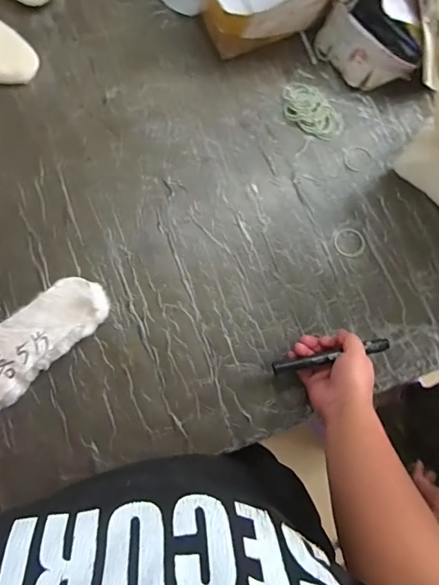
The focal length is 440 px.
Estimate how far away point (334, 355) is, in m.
0.544
